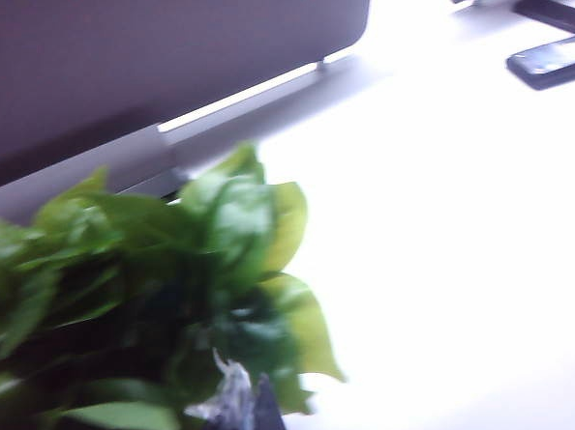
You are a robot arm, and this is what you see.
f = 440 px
- How much distance separates the camera from pixel [55, 164] (m)? Answer in a sentence.
- The camera is 0.571 metres from pixel [55, 164].
- What's the straight distance from pixel [346, 147] over to pixel [144, 188] (m)? Tell me briefly.
- Straight line: 0.294 metres.
- Which of pixel [404, 374] and pixel [346, 147] is at the front, depth-wise? Answer in a sentence.
- It's pixel [404, 374].
- how far past pixel [380, 301] is pixel [135, 120], depth-wise
I need it in m. Answer in a sentence.
- Depth difference is 0.144 metres.
- How far away does pixel [144, 188] sit from the point where this was shot (m)? Tell me briefly.
- 0.610 metres, roughly.
- Has pixel [348, 253] got more than 0.35 metres of space between it and the camera?
- yes
